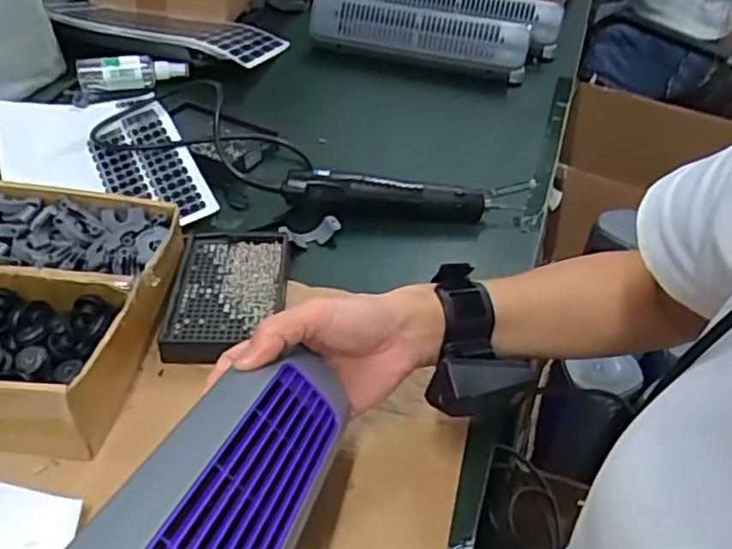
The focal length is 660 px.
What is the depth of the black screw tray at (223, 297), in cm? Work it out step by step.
Edges: (168, 299), (285, 299)
Actual size parallel to the image plane ~ 9.9 cm
Size in the image = 285 - 168 = 117 px
Depth = focal length * actual size / size in the image = 660 * 9.9 / 117 = 55.8 cm
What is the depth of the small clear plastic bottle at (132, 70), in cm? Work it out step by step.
Edges: (76, 77), (188, 67)
Actual size parallel to the image plane ~ 14.3 cm
Size in the image = sqrt((188 - 76)**2 + (77 - 67)**2) = 112 px
Depth = focal length * actual size / size in the image = 660 * 14.3 / 112 = 84.3 cm
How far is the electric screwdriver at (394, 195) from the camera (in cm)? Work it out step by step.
Edges: (283, 195), (521, 208)
Actual size parallel to the image plane ~ 23.7 cm
Size in the image = sqrt((521 - 283)**2 + (208 - 195)**2) = 238 px
Depth = focal length * actual size / size in the image = 660 * 23.7 / 238 = 65.7 cm
